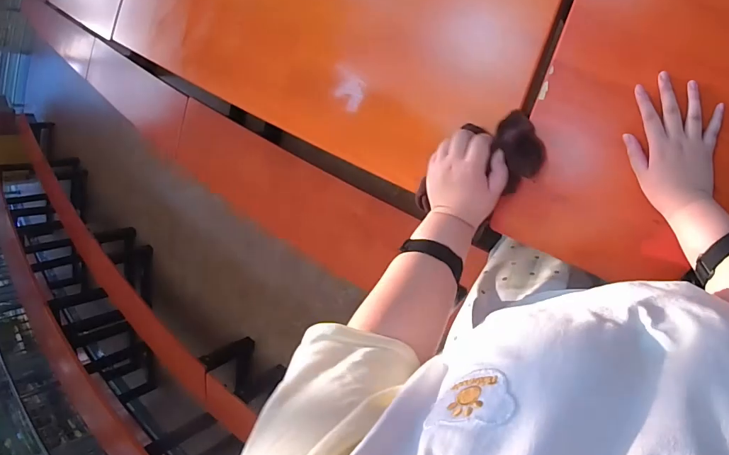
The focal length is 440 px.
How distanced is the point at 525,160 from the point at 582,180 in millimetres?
78

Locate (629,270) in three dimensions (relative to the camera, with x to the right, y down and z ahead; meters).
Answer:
(0.323, 0.062, 0.469)

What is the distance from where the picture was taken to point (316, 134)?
66.7 cm

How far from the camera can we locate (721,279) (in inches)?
12.27

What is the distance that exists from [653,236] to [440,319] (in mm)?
280

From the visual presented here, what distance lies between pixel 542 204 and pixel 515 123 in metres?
0.107

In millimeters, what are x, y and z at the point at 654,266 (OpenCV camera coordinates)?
(350, 58, 452)

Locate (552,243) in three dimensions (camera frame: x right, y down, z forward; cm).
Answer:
(23.4, 2.3, 51.3)

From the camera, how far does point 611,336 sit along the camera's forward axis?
0.764 ft

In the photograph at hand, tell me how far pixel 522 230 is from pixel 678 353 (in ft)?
1.094

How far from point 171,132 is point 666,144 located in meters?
1.688

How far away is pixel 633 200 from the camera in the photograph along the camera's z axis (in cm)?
44.8

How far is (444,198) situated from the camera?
0.510 meters

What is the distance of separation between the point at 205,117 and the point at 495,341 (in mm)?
1362

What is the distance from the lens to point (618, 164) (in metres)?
0.447

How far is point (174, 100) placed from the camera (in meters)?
1.501

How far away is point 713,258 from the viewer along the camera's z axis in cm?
32.6

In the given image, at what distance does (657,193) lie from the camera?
15.66 inches
